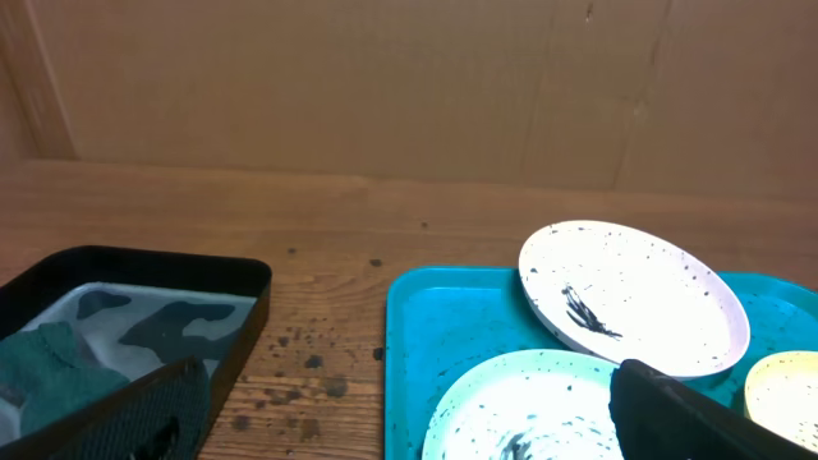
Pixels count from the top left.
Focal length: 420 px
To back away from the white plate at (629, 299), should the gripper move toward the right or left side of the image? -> Left.
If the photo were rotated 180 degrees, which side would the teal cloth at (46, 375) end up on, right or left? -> Right.
